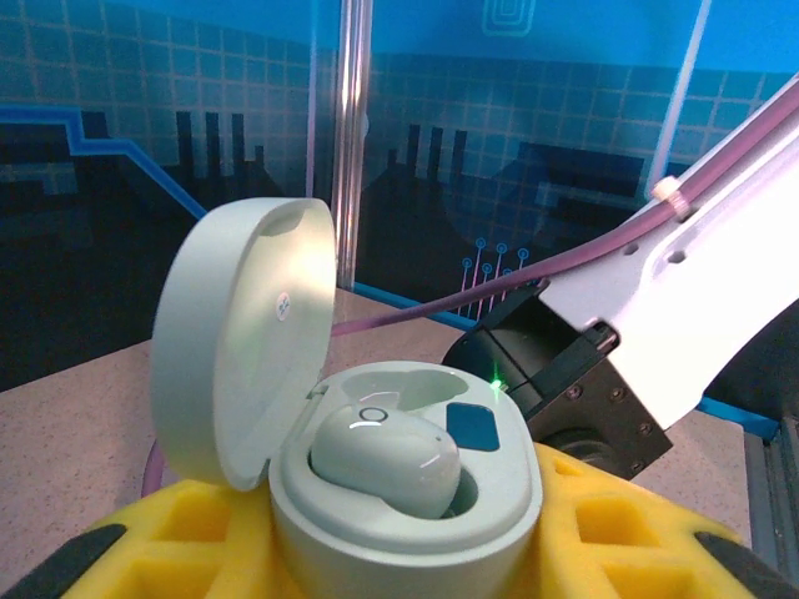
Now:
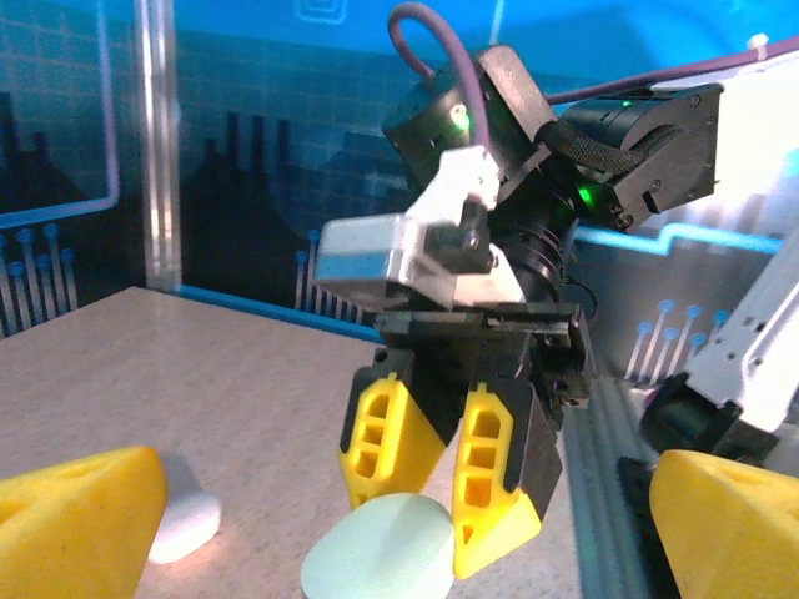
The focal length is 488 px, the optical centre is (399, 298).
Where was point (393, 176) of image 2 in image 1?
[567, 188]
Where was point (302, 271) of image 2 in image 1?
[467, 277]
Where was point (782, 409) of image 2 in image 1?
out of view
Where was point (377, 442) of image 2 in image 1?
hidden
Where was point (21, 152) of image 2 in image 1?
[245, 162]
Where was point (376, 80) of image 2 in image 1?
[557, 89]
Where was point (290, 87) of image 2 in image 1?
[470, 100]
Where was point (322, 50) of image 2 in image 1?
[504, 62]
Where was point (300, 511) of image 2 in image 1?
hidden
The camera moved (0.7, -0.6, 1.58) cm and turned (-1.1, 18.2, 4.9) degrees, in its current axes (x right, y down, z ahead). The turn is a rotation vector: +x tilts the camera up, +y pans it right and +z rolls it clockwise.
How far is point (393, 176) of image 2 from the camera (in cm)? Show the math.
Match in image 1: (567, 188)
Lens distortion: small
With the camera's turn undone = (567, 188) rotated by (1.1, -18.2, -4.9) degrees = (397, 177)
Shift in x = 397 - 393 = 4 px, too small to triangulate
Depth ≈ 72.2 cm
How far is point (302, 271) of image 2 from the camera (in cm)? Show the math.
Match in image 1: (467, 277)
Lens distortion: small
With the camera's turn undone = (467, 277) rotated by (1.1, -18.2, -4.9) degrees = (308, 268)
Shift in x = 308 - 302 = 6 px, too small to triangulate
Depth ≈ 80.9 cm
